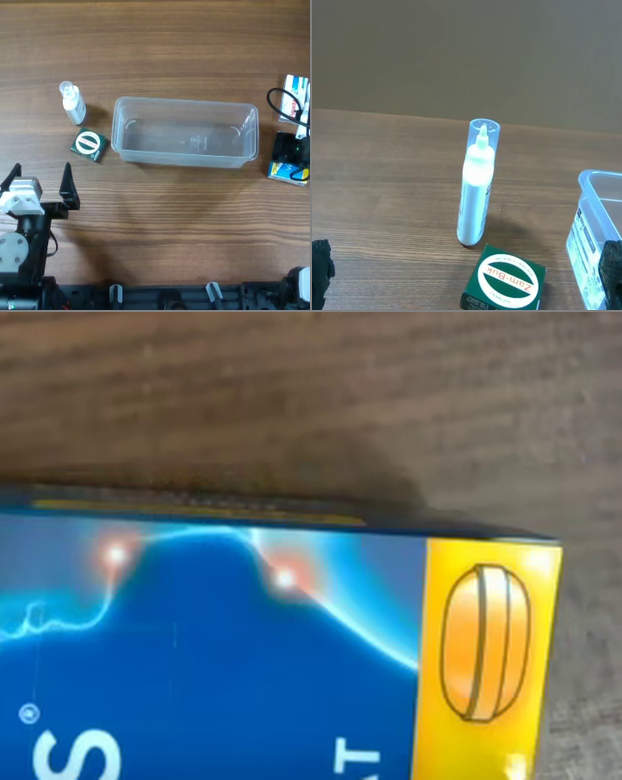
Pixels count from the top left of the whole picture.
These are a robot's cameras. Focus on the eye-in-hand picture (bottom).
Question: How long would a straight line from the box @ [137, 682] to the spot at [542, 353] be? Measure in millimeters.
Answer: Around 67mm

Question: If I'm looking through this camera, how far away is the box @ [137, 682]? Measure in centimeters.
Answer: Around 6.4cm

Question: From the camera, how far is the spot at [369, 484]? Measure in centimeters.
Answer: Around 10.0cm

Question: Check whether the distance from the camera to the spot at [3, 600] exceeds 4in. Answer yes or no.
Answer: No

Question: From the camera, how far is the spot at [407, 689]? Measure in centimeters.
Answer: Around 7.0cm

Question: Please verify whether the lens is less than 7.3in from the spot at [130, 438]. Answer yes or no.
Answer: Yes

